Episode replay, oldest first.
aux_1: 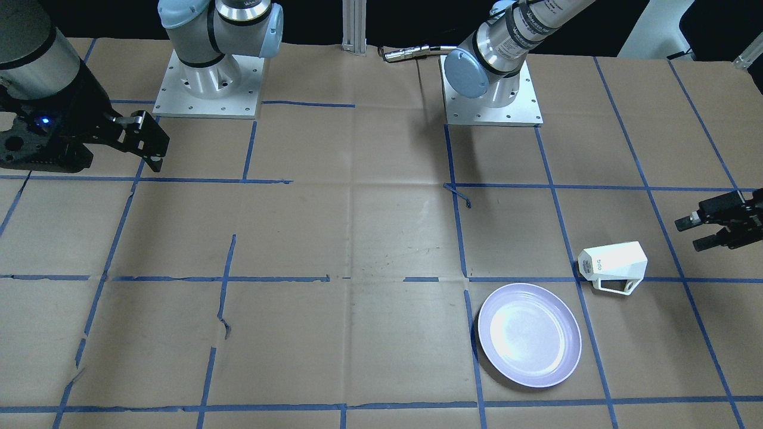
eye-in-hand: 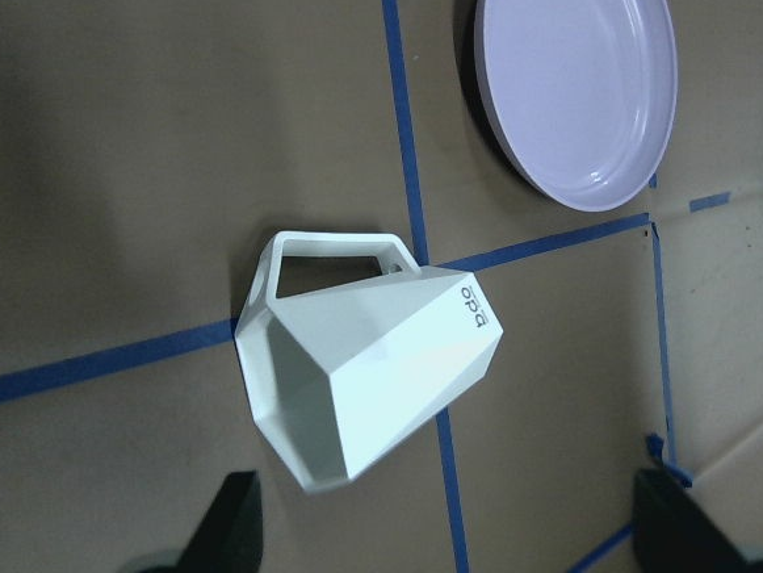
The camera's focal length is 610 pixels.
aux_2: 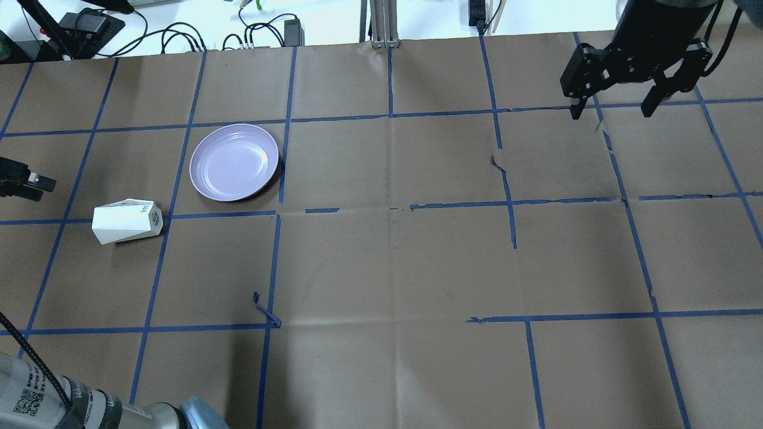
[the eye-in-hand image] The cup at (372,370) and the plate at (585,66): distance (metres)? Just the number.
0.285
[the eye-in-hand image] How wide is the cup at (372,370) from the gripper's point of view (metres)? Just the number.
0.109
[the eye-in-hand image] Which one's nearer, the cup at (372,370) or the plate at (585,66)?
cup
